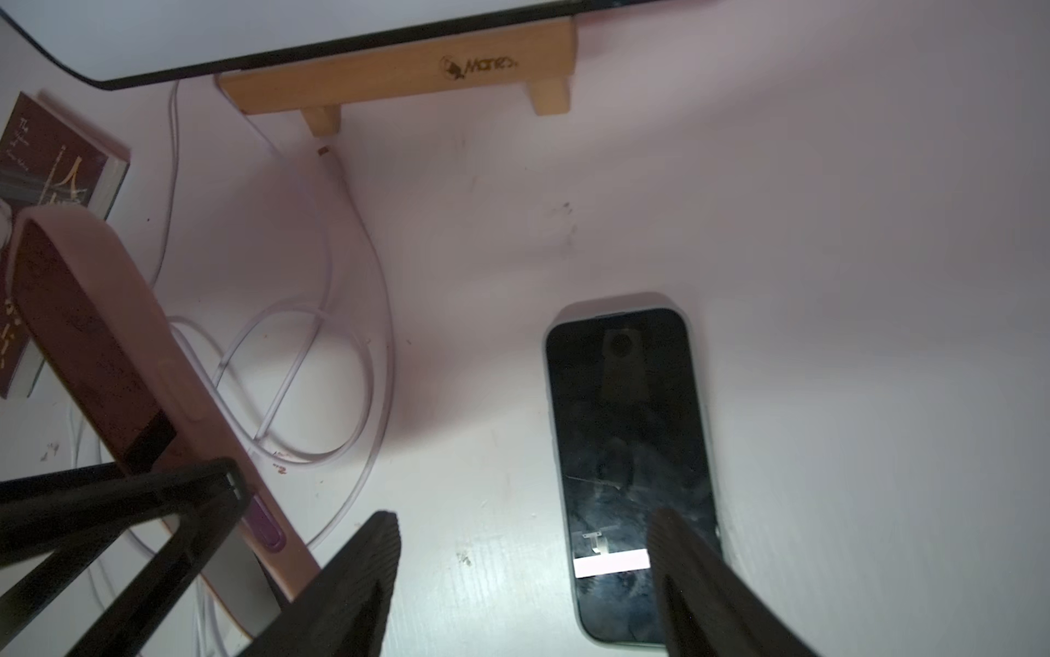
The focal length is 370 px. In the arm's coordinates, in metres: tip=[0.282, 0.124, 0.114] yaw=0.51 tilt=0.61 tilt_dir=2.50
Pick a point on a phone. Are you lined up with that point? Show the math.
Phone: pixel (629, 425)
Going straight down, the gripper lands at: (574, 448)
Offset right in the picture ≈ 0.027 m
Offset up in the picture ≈ 0.012 m
Picture right, in the arm's axes = (cos(yaw), sin(yaw)) = (cos(0.51), sin(0.51)) = (0.873, 0.488)
Picture up, in the arm's axes = (-sin(yaw), cos(yaw)) = (-0.488, 0.873)
Move = offset right · picture right + offset up · picture up = 0.027 · (0.873, 0.488) + 0.012 · (-0.488, 0.873) = (0.018, 0.024) m
Target = tip + move = (0.282, 0.124) + (0.018, 0.024) = (0.300, 0.148) m
Distance to move = √(0.018² + 0.024²) = 0.030 m
Lined up (within 0.02 m)? 0.030 ≥ 0.02, so no
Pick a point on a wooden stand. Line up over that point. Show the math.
Wooden stand: pixel (526, 53)
Going straight down, the gripper lands at: (574, 448)
Offset right in the picture ≈ -0.012 m
Offset up in the picture ≈ 0.166 m
Picture right, in the arm's axes = (cos(yaw), sin(yaw)) = (cos(0.51), sin(0.51)) = (0.873, 0.488)
Picture up, in the arm's axes = (-sin(yaw), cos(yaw)) = (-0.488, 0.873)
Move = offset right · picture right + offset up · picture up = -0.012 · (0.873, 0.488) + 0.166 · (-0.488, 0.873) = (-0.091, 0.139) m
Target = tip + move = (0.282, 0.124) + (-0.091, 0.139) = (0.191, 0.263) m
Distance to move = √((-0.091)² + 0.139²) = 0.166 m
Lined up before the move (within 0.02 m)? 0.166 ≥ 0.02, so no
